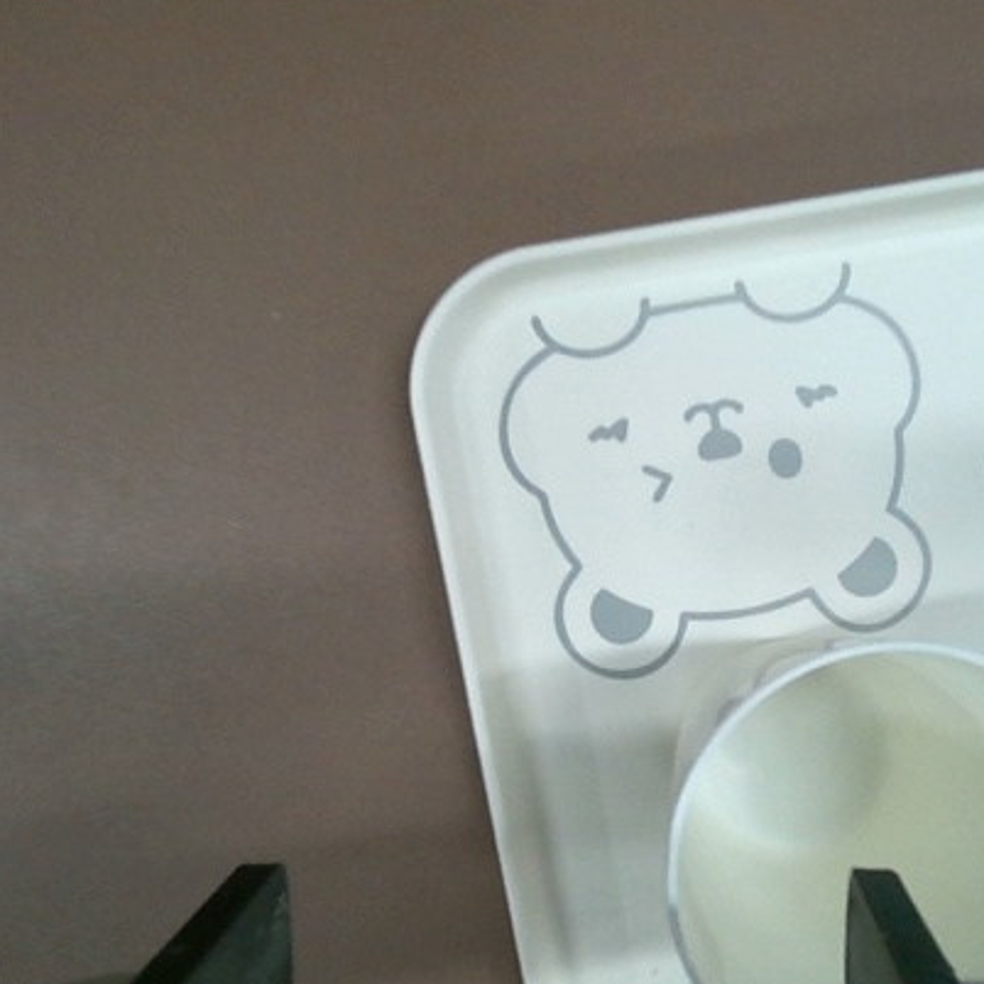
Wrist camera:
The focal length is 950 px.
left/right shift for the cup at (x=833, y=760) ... right by 0.061 m
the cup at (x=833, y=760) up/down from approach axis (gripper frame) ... up by 0.007 m
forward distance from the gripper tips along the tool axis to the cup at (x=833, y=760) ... 0.072 m
